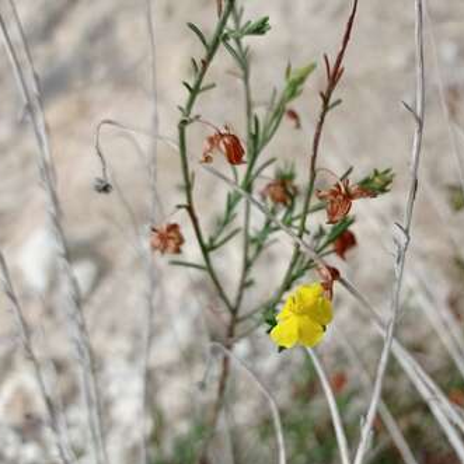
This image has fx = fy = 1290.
The brown dried flower seen at <342, 199> has a depth from the camera of 9 inches.
